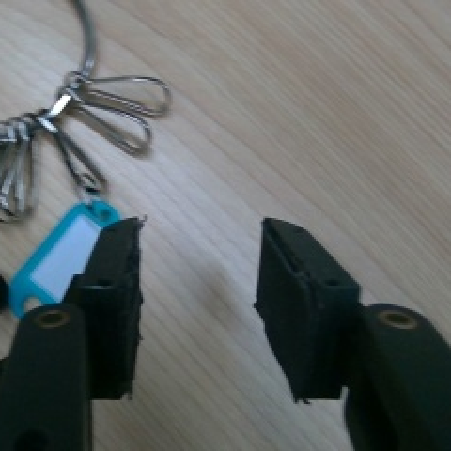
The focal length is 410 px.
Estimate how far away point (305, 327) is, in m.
0.074
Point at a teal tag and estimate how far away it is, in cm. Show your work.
Pixel: (57, 260)
Opposite edges: (15, 314), (108, 203)
Span in pixels = √((108 − 15)² + (314 − 203)²) = 145 px
True span ≈ 4.8 cm
Depth = focal length × true span / span in pixels = 410 × 4.8 / 145 = 13.6 cm
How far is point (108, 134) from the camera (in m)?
0.151
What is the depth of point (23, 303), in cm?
13.5
